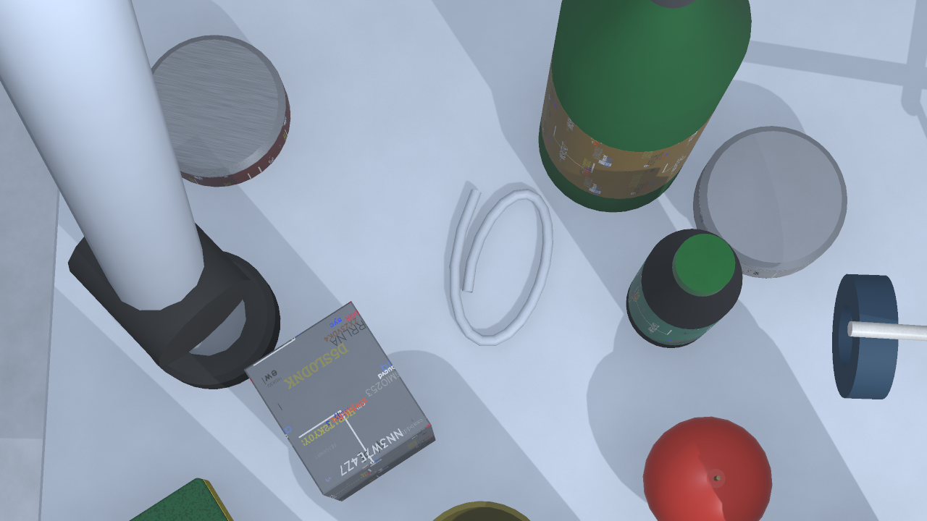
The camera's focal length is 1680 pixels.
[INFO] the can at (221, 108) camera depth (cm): 96.7
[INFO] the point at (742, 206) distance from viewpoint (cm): 95.7
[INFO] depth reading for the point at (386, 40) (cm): 101.0
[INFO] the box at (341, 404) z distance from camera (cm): 84.2
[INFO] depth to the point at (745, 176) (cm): 96.0
